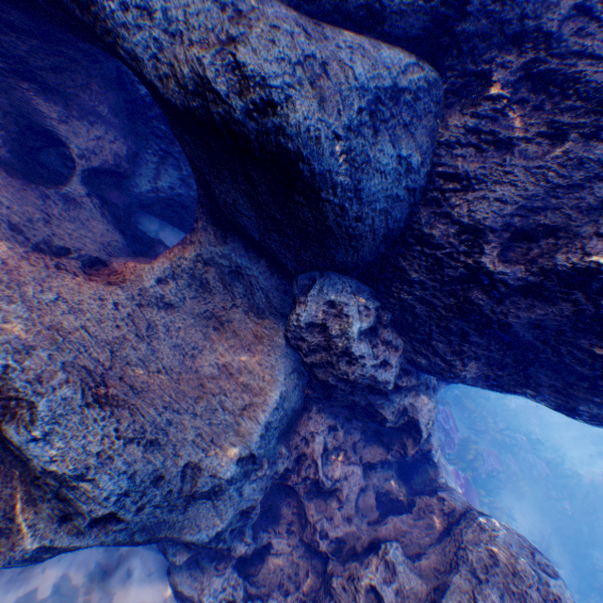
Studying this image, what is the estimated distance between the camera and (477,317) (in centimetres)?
296

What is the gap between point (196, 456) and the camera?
2.96m

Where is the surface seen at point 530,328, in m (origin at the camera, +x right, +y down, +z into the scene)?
(2.10, 0.25, 2.76)

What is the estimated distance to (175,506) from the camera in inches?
113

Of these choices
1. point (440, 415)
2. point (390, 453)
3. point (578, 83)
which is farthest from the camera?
point (440, 415)

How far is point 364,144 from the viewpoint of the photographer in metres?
2.36

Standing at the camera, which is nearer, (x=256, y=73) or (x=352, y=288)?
(x=256, y=73)

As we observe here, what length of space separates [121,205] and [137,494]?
12.3 feet

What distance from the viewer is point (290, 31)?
2.21 meters

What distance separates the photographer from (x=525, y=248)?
2623 mm

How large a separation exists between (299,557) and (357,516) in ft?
2.96

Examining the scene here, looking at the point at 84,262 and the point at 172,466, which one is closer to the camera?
the point at 172,466

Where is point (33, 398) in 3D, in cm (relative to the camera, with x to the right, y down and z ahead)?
(-210, 76, 236)

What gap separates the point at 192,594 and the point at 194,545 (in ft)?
2.98

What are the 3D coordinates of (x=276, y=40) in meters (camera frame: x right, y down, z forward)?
(-0.18, -1.85, 2.13)

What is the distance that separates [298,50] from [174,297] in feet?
8.72

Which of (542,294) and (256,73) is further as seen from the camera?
(542,294)

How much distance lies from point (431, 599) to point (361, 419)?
1857 millimetres

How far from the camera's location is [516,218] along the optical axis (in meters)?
2.64

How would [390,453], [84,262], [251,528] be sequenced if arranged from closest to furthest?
[84,262], [251,528], [390,453]

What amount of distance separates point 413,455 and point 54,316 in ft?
16.7

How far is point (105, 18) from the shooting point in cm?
205

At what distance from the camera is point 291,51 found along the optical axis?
214 cm
